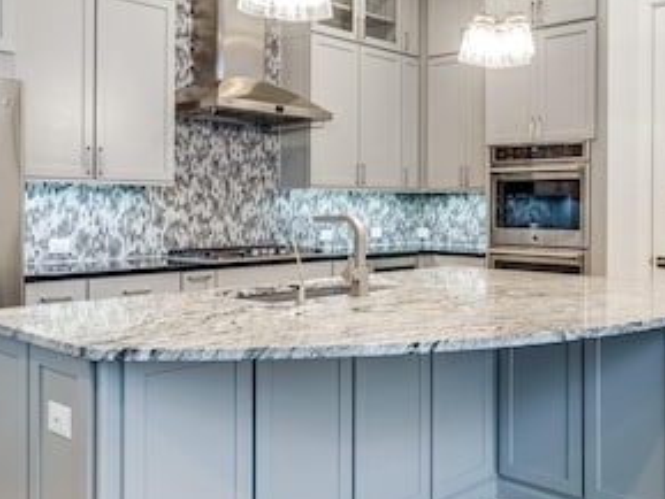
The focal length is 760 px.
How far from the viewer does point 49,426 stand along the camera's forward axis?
197 cm

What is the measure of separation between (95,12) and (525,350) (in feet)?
8.82

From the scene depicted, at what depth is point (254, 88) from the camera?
4.32 metres

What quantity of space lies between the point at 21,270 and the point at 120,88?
1.19m

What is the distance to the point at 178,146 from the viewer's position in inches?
183

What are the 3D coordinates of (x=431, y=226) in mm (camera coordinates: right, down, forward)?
(829, -199, 6287)

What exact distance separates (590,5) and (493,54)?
2.03m

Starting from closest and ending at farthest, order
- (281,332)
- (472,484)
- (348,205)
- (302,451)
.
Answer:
(281,332)
(302,451)
(472,484)
(348,205)

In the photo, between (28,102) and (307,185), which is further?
(307,185)

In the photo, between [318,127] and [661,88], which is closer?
[661,88]

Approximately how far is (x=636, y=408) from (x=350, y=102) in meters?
3.11

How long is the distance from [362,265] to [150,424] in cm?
94

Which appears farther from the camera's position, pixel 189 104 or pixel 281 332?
pixel 189 104

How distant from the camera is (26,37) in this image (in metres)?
3.64

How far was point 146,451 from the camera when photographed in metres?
1.89

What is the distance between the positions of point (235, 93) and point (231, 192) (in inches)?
34.8

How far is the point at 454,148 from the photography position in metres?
5.50

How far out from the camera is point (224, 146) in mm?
4902

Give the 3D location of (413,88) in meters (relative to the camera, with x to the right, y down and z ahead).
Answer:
(0.61, -1.22, 5.64)

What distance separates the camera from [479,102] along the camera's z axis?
17.5 ft

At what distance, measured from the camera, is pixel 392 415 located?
2559 millimetres

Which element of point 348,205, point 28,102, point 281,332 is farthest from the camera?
point 348,205

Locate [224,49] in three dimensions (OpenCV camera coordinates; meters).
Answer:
(-0.62, -1.17, 4.41)
